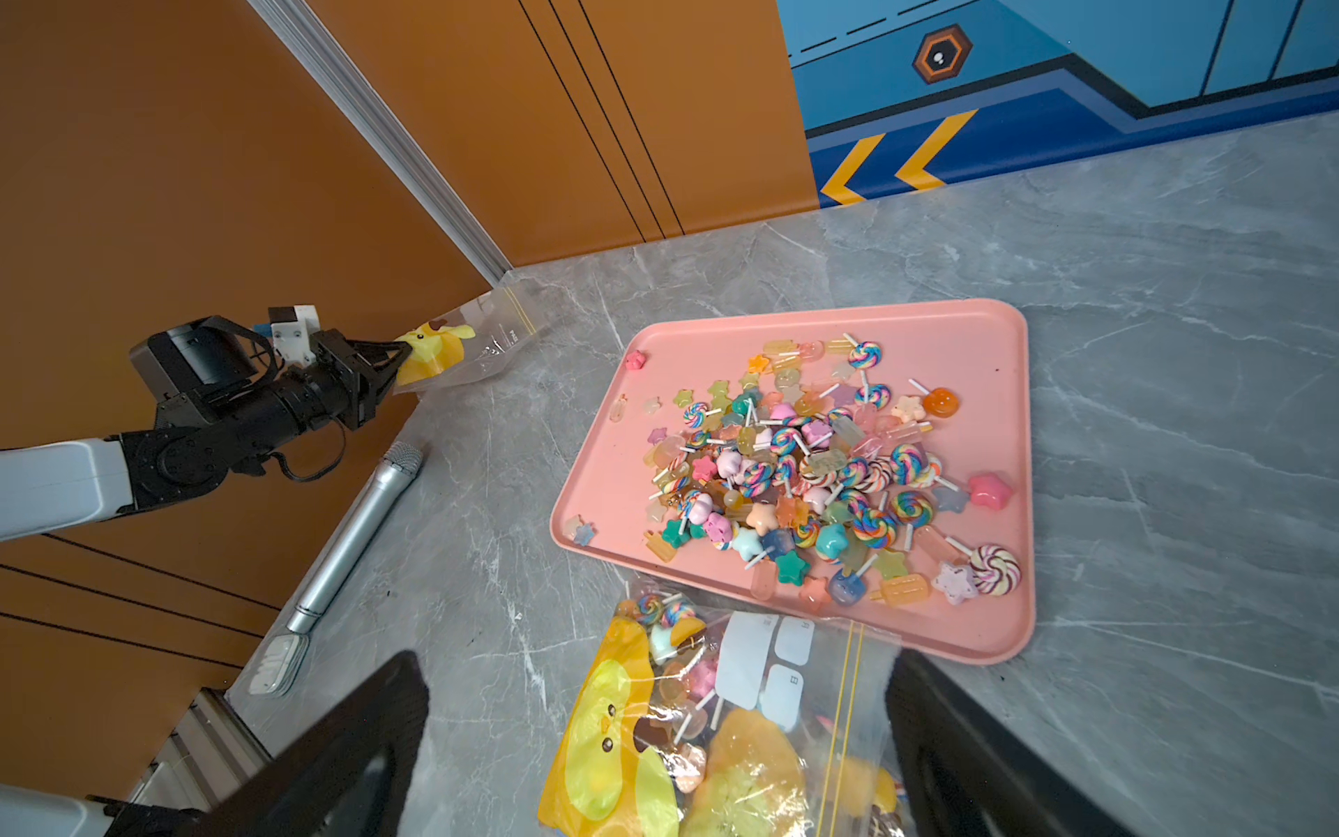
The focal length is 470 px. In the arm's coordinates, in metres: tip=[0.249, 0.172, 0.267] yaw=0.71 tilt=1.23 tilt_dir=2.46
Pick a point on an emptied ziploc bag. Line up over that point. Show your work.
Emptied ziploc bag: at (727, 734)
Where the gripper would land: (848, 784)
Gap right in the picture ≈ -0.061 m
Gap up in the picture ≈ 0.024 m
Picture right, in the arm's axes = (cos(yaw), sin(yaw)) = (cos(0.71), sin(0.71)) = (0.758, 0.652)
Picture up, in the arm's axes = (-sin(yaw), cos(yaw)) = (-0.652, 0.758)
Move = gap right * picture right + gap up * picture up = -0.061 * (0.758, 0.652) + 0.024 * (-0.652, 0.758) = (-0.062, -0.022) m
New position = tip + move = (0.249, 0.172) + (-0.062, -0.022) = (0.187, 0.150) m
Distance to move = sqrt((-0.062)^2 + (-0.022)^2) = 0.066 m
Lined up to begin with (within 0.02 m)? 0.066 >= 0.02, so no
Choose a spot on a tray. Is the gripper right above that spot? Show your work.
Tray: at (950, 344)
Where the gripper would land: (848, 784)
Gap right in the picture ≈ 0.149 m
Gap up in the picture ≈ 0.272 m
Picture right, in the arm's axes = (cos(yaw), sin(yaw)) = (cos(0.71), sin(0.71)) = (0.758, 0.652)
Picture up, in the arm's axes = (-sin(yaw), cos(yaw)) = (-0.652, 0.758)
Move = gap right * picture right + gap up * picture up = 0.149 * (0.758, 0.652) + 0.272 * (-0.652, 0.758) = (-0.064, 0.303) m
New position = tip + move = (0.249, 0.172) + (-0.064, 0.303) = (0.185, 0.475) m
Distance to move = sqrt((-0.064)^2 + 0.303^2) = 0.310 m
Lined up (within 0.02 m)? 0.310 >= 0.02, so no
